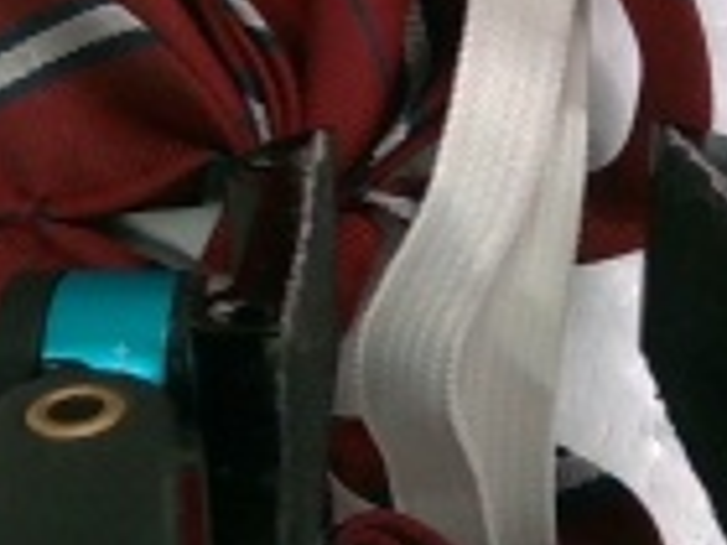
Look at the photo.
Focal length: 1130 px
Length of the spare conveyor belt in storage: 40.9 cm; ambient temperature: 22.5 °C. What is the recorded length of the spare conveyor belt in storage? The recorded length of the spare conveyor belt in storage is 40.9 cm.
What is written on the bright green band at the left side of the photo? The band at the left side is turquoise blue rather than green, and no writing is legible on it.
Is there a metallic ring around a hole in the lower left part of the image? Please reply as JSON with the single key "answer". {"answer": "yes"}
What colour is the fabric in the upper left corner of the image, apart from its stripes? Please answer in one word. Red
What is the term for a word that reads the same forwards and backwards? A palindrome
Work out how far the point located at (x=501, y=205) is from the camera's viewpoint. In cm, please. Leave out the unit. 10.7
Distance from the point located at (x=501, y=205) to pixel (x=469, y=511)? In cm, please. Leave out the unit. 2.8
